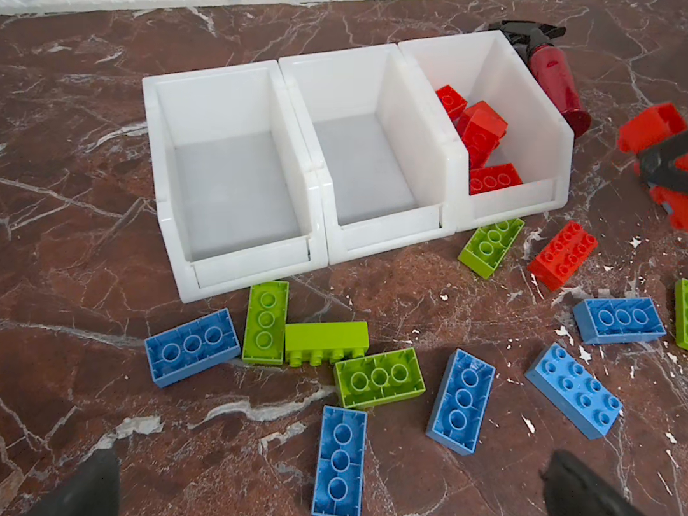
Numbering the items starting from the image's left edge, which gets number 1, the blue brick at [454, 425] or the blue lego at [195, 346]?
Options: the blue brick | the blue lego
Answer: the blue lego
In a copy of this image mirrored left-to-right, is the blue brick at [454, 425] to the left or right of the red lego at [573, 243]?
Options: left | right
Answer: right
Does the blue lego at [195, 346] appear somewhere other than left of the photo's centre?
Options: yes | no
Answer: no
Rejecting the object shown lower in the frame, which of the blue brick at [454, 425] or the red lego at [573, 243] would be chosen?
Options: the blue brick | the red lego
Answer: the red lego
